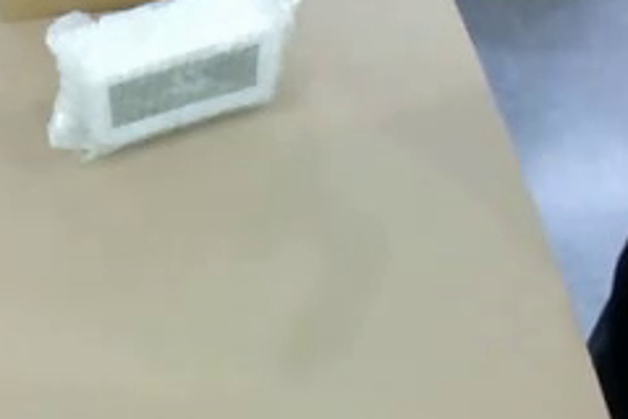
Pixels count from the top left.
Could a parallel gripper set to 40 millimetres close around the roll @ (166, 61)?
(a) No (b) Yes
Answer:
a
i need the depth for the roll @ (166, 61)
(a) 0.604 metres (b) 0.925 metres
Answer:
a
